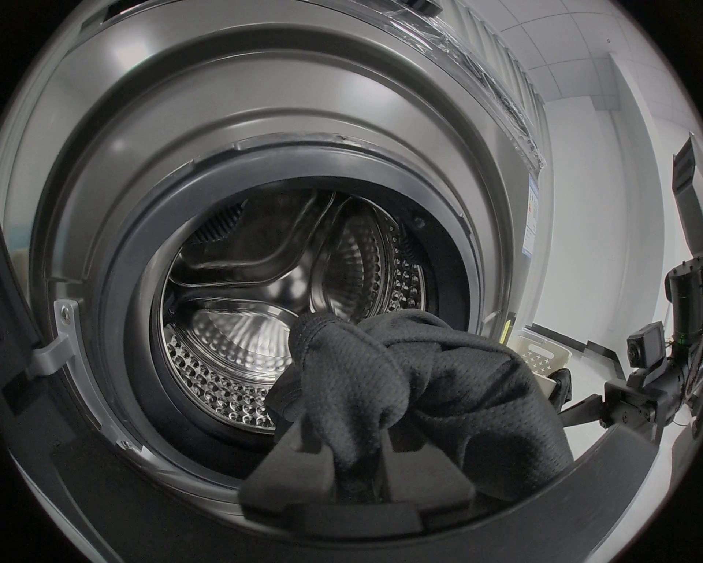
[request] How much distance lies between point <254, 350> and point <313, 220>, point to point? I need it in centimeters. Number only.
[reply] 30.8
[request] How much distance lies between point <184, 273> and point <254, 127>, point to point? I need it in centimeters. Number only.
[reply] 36.6
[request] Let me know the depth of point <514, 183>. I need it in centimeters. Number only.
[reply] 16.7
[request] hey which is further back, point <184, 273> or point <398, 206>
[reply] point <184, 273>
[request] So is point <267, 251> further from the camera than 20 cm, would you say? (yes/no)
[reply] yes
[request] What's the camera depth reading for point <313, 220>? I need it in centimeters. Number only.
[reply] 38.0
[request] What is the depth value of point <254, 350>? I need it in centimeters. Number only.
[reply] 37.4
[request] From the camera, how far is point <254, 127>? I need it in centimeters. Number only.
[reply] 7.2
